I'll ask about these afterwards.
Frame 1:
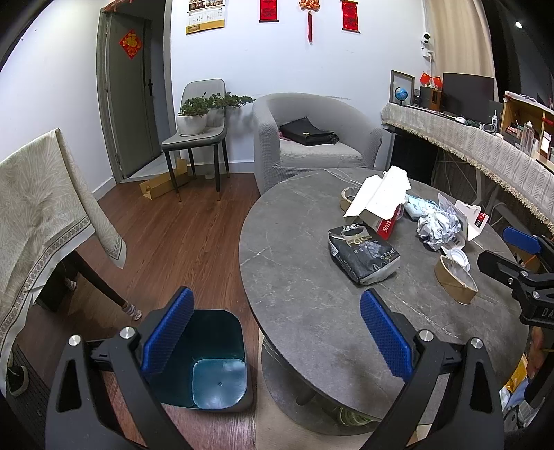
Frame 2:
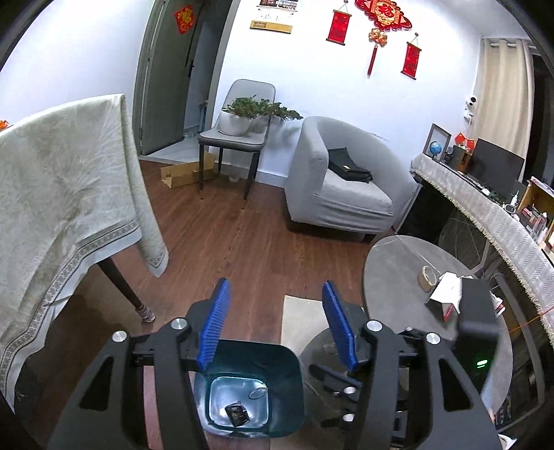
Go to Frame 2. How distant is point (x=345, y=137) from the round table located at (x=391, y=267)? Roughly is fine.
approx 1311mm

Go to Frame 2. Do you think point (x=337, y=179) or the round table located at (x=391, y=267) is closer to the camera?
The round table located at (x=391, y=267) is nearer the lens.

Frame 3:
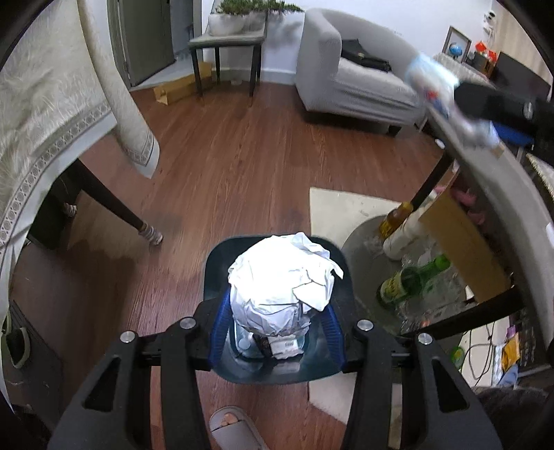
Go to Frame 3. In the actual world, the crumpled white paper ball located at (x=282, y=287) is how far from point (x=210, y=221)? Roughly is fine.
Estimated: 619mm.

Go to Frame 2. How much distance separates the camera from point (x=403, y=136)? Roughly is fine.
Its depth is about 1395mm.

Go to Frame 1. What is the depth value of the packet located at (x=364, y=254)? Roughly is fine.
It's roughly 197mm from the lens.

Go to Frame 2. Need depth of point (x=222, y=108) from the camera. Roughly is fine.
1202mm.

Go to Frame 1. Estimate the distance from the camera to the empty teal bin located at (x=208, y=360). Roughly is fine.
It's 559mm away.

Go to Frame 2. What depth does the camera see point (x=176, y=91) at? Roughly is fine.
About 1877mm.

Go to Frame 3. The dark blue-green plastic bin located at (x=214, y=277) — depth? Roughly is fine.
Looks like 335mm.

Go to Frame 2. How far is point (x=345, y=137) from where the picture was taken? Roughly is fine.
Close to 1391mm.

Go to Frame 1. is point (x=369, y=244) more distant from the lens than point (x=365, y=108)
No.

